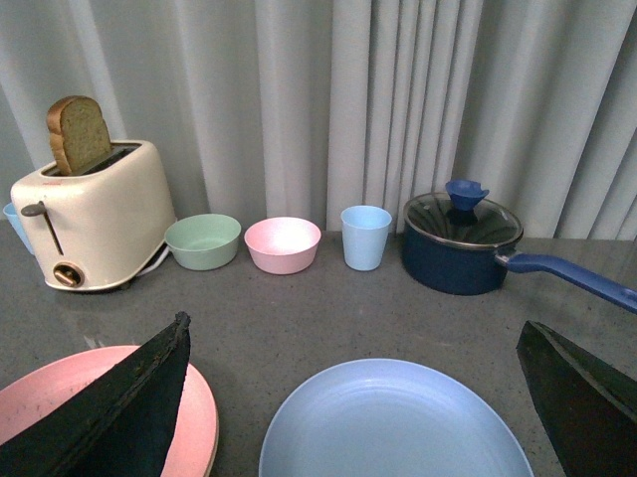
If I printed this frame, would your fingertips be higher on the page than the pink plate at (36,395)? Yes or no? yes
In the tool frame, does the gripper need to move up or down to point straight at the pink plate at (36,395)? down
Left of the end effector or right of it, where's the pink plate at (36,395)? left
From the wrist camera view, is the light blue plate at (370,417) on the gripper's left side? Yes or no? no
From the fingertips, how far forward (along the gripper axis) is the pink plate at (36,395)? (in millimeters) 175
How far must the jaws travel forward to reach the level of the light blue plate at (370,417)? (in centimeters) 17.0
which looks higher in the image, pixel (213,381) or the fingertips the fingertips
